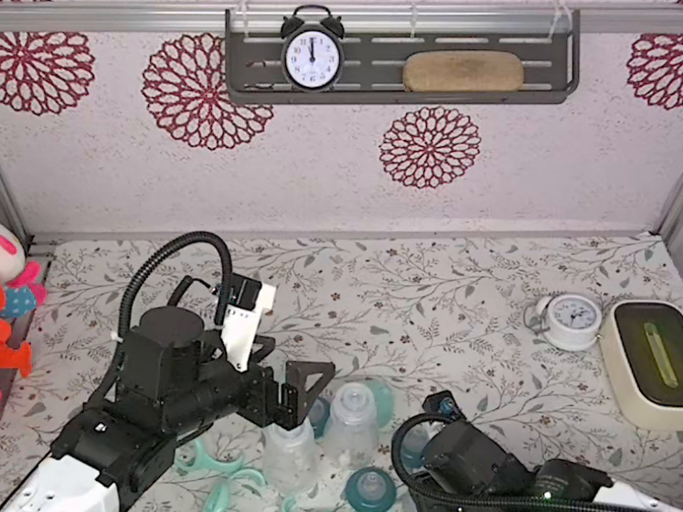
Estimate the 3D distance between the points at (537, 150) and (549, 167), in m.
0.05
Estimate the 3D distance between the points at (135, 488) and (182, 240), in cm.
20.8
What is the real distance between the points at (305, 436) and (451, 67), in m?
0.53
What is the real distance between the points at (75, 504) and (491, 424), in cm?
65.9
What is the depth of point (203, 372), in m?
0.66
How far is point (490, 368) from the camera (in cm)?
106.3
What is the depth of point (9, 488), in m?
0.94
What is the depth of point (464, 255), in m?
1.22
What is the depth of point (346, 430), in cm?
87.9
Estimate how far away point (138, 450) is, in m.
0.55
